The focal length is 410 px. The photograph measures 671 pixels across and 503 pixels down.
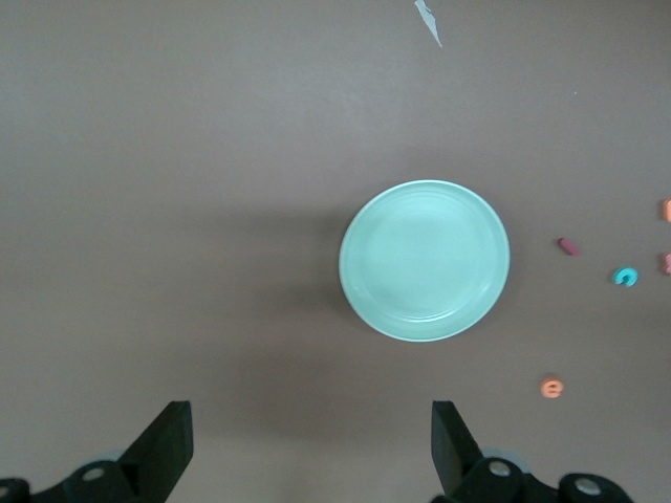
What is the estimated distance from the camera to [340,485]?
584 mm

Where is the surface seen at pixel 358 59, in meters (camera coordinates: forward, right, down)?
(0.442, 0.021, -0.216)

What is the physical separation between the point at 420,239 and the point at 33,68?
1.566ft

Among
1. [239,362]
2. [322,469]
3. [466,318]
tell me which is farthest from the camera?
[322,469]

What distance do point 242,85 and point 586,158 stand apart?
0.402m

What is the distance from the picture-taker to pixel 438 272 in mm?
496

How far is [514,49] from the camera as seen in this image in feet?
1.437

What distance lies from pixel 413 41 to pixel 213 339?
0.429 meters

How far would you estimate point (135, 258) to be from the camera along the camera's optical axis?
0.501 metres

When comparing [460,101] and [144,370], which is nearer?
[460,101]

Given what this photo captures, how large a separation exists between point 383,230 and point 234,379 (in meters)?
0.281

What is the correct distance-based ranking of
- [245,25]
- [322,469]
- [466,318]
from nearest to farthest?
[245,25]
[466,318]
[322,469]

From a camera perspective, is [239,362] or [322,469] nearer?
[239,362]

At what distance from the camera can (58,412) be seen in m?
0.556

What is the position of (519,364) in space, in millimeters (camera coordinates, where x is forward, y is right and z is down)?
(534, 239, 143)

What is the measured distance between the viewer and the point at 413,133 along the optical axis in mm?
462

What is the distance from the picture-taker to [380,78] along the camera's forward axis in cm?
44.7

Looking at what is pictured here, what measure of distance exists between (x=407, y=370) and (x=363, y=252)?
0.574 ft

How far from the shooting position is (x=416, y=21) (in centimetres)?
43.2

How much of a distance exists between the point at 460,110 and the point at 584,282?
0.265 m

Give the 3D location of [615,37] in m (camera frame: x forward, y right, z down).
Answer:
(0.434, 0.298, -0.236)

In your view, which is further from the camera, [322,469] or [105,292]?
[322,469]

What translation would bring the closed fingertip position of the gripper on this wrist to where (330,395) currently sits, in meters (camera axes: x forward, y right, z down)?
(0.382, 0.000, 0.126)

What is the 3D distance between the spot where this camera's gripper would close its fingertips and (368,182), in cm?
34.8

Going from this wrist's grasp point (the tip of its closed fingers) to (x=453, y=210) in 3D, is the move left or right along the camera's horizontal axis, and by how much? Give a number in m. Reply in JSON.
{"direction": "right", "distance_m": 0.144}

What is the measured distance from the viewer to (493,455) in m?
0.568

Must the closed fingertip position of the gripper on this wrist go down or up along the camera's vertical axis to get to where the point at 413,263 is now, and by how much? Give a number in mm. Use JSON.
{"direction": "up", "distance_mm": 53}
